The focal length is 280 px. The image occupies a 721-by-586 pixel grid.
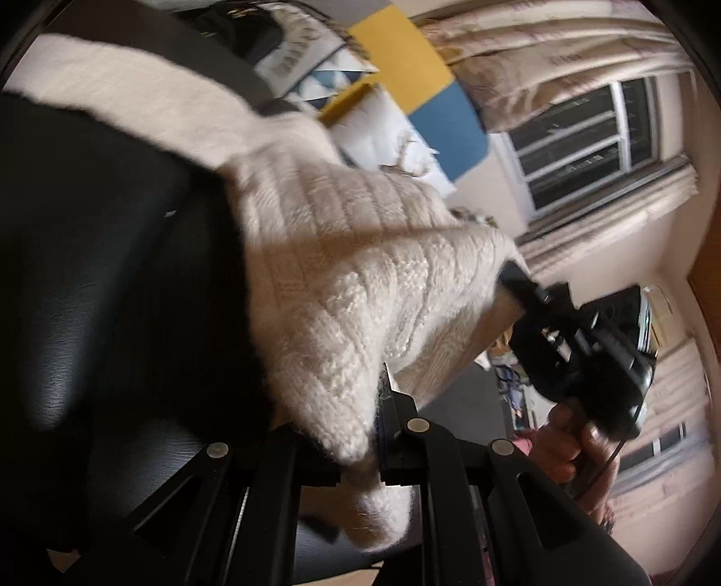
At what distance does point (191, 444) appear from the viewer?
11.1 centimetres

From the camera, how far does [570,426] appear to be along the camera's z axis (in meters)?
0.138

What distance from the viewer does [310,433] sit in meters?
0.077

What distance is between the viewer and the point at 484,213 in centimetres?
146.3

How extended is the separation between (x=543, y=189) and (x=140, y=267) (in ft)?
6.611

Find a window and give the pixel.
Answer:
(586, 135)

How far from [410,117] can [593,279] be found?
2436 millimetres

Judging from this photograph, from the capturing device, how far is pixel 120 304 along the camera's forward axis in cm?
10.7

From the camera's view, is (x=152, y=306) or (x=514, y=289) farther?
(x=514, y=289)

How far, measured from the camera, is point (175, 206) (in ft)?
0.497

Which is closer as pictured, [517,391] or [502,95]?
[502,95]

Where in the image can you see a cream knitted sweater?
(342,280)

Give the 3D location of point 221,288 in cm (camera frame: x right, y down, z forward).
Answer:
(-8.6, -0.9, 16.5)

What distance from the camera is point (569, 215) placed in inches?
54.41

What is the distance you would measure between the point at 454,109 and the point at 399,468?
1111mm

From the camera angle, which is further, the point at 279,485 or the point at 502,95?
the point at 502,95

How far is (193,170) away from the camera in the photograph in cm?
17.0

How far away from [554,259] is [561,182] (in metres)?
0.542

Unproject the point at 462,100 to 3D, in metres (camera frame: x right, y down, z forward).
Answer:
(0.405, -0.756, 0.783)
